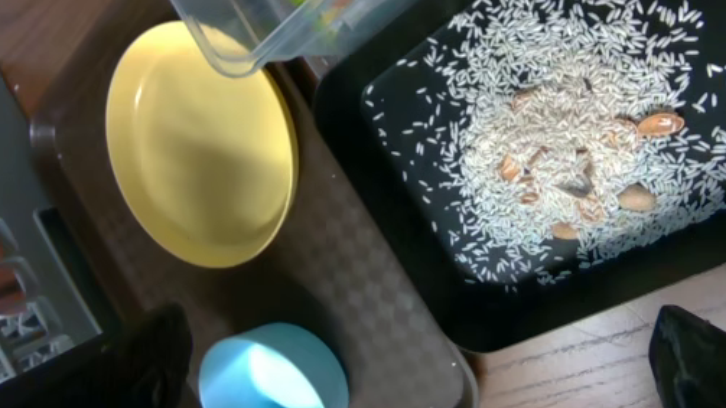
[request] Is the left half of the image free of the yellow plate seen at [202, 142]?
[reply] no
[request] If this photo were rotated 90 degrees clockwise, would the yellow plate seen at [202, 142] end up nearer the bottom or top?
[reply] top
